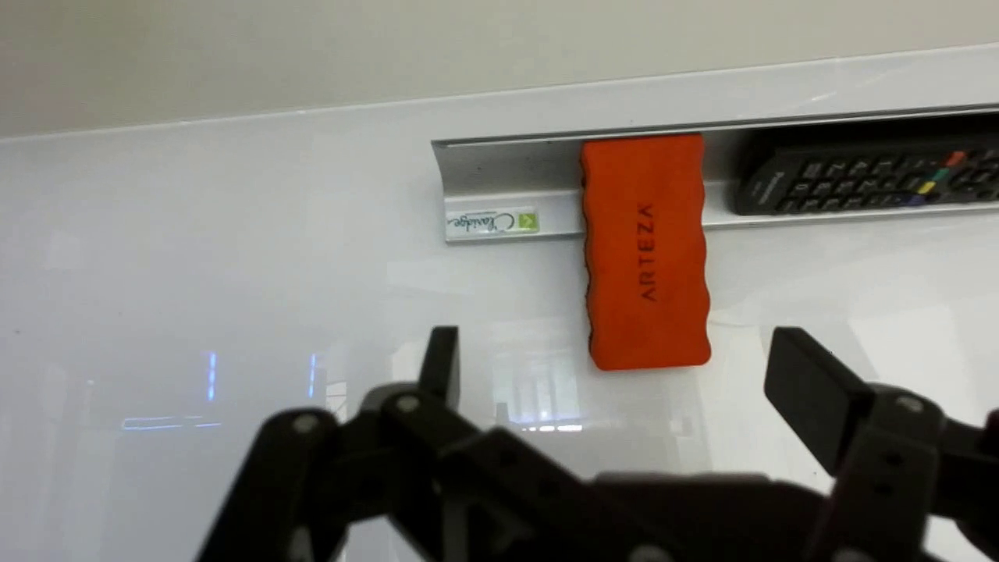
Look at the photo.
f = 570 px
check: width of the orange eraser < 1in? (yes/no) No.
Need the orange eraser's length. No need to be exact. Approximately 4in.
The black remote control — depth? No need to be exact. Approximately 10in.
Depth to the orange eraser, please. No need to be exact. Approximately 11in.
